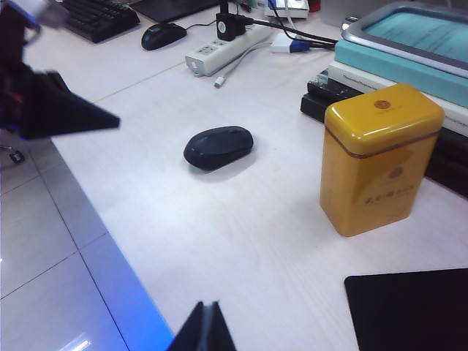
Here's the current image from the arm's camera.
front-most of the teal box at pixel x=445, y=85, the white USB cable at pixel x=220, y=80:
The teal box
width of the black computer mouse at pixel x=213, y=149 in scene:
2.1 inches
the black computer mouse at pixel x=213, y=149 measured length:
3.7 inches
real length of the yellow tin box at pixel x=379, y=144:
5.5 inches
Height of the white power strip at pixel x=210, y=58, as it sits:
1.4 inches
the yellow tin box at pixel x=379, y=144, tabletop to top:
5.3 inches
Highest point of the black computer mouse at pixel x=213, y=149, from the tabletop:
1.3 inches
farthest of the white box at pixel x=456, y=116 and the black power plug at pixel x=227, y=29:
The black power plug
